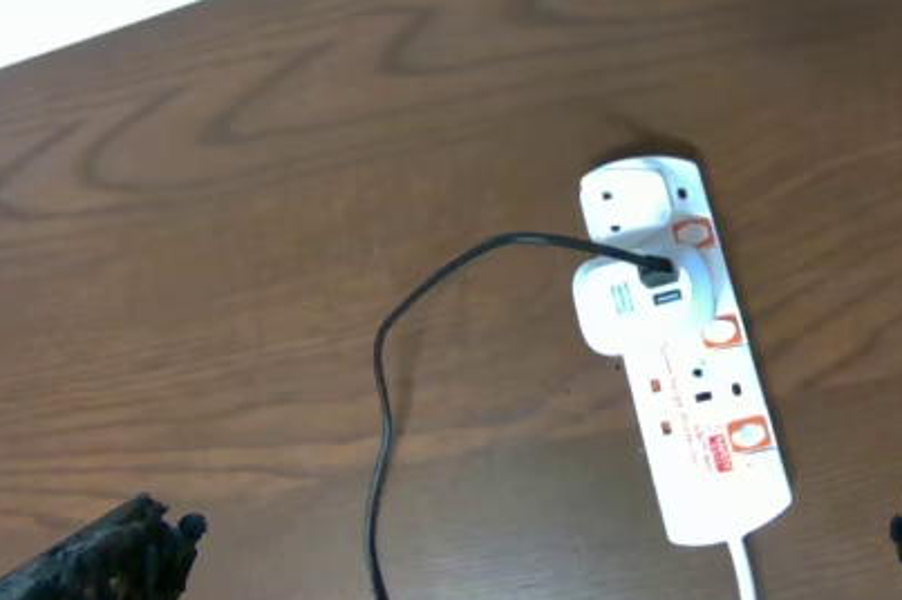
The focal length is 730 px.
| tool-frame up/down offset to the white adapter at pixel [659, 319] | down 9.9 centimeters |
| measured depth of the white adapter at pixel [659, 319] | 36.0 centimeters |
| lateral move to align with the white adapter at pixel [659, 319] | right 7.2 centimeters |
